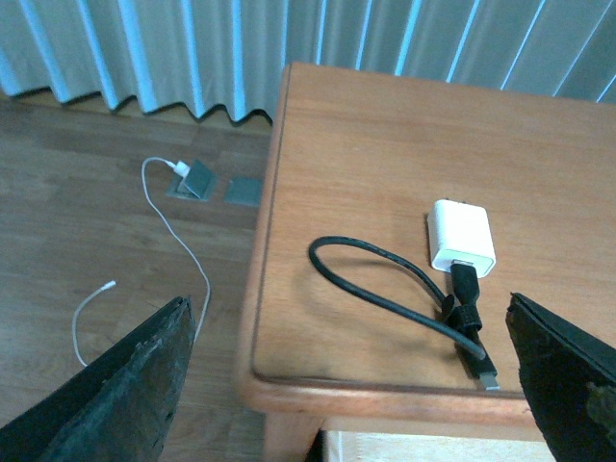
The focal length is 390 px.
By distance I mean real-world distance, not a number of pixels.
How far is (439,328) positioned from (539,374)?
12.4 centimetres

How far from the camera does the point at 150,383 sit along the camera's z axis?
0.262 feet

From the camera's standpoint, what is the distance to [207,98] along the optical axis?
4.301 ft

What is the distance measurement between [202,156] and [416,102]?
0.890m

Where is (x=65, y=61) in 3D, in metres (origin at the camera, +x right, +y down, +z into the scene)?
(-0.770, -0.559, 1.210)

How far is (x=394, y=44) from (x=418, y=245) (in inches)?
40.48

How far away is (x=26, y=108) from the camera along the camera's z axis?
4.215 feet

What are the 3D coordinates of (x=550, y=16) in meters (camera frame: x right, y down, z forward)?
(0.642, -0.582, 1.008)

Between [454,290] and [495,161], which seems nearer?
[454,290]

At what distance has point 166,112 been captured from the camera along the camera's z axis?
4.508 ft

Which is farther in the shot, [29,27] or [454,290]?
[29,27]

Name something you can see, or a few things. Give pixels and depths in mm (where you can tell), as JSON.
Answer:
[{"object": "black cable", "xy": [385, 302]}, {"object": "small grey floor plate", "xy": [192, 180], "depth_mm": 1077}, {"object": "tabletop", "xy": [386, 135], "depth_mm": 390}]

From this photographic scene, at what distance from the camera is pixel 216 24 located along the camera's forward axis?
1132 millimetres

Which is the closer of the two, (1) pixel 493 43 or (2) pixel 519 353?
(2) pixel 519 353

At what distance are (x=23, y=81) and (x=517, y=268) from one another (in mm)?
1594

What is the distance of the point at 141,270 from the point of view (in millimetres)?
873

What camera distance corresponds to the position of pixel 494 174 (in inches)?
14.28

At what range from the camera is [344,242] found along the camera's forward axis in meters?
0.257
